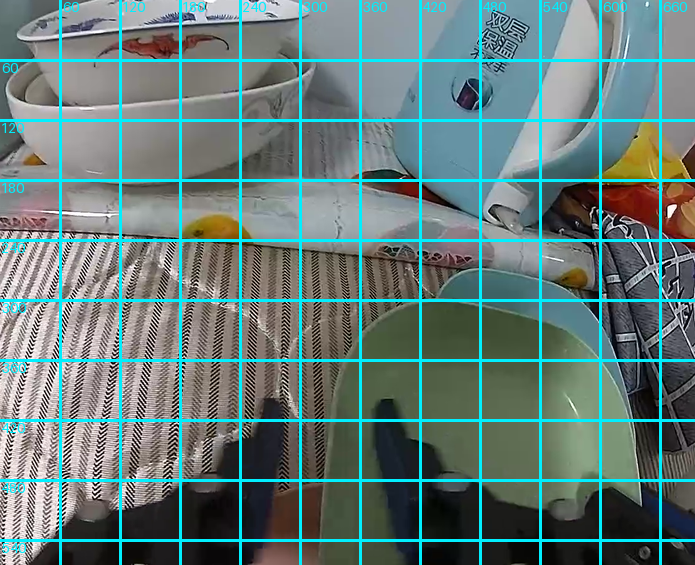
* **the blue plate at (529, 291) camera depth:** 21.9 cm
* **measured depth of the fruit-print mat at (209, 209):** 18.6 cm
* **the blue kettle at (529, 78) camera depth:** 19.1 cm
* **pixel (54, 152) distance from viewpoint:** 14.1 cm
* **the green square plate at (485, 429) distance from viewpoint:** 14.6 cm
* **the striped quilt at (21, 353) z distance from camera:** 13.2 cm
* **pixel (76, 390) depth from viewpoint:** 13.5 cm
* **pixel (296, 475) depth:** 14.4 cm
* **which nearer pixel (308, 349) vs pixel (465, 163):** pixel (308, 349)
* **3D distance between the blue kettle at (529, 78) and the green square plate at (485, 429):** 19.8 cm
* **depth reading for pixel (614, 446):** 13.2 cm
